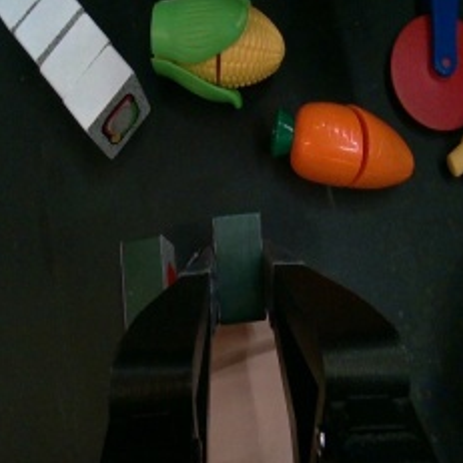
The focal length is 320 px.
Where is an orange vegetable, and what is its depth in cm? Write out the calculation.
Pixel: (347, 143)
Endpoints: (291, 145), (407, 145)
Apparent size = 407 − 291 = 116 px
True size ≈ 6.7 cm
Distance from the camera = focal length × true size / apparent size = 320 × 6.7 / 116 = 18.5 cm
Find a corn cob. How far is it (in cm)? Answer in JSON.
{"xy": [217, 43], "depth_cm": 17.3}
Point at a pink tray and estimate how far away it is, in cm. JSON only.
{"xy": [239, 397], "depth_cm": 17.7}
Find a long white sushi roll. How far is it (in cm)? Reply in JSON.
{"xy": [71, 57], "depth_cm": 17.0}
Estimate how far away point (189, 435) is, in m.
0.069
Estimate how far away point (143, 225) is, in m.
0.195
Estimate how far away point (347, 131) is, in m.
0.171
